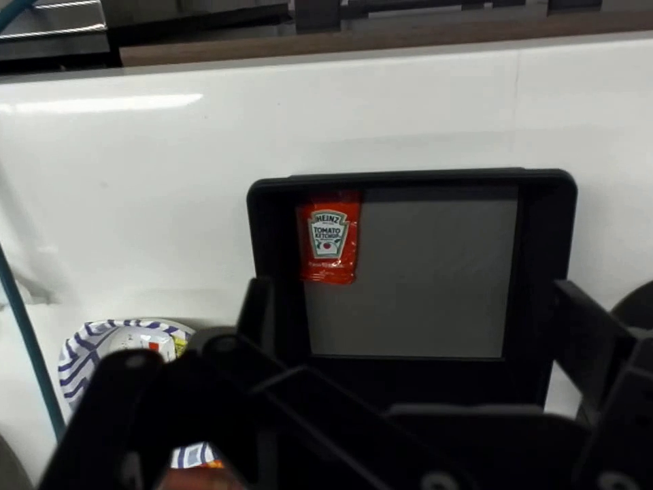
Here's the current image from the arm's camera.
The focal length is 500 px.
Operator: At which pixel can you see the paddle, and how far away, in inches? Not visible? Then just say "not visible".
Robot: not visible
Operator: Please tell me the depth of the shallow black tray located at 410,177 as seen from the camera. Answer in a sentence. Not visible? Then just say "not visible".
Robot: The shallow black tray located at 410,177 is at a depth of 10.3 inches.
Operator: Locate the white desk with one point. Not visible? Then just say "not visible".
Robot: 138,204
